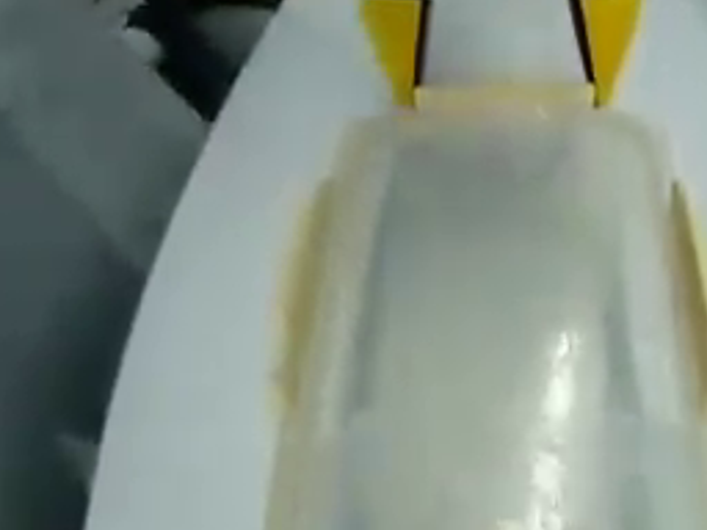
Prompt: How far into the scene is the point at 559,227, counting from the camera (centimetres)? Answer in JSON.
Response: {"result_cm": 20.3}

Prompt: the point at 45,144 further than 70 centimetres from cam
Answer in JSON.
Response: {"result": false}

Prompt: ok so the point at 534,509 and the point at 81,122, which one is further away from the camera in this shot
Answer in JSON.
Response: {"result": "point at 81,122"}

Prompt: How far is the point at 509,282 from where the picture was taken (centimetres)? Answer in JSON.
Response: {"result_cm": 19.5}

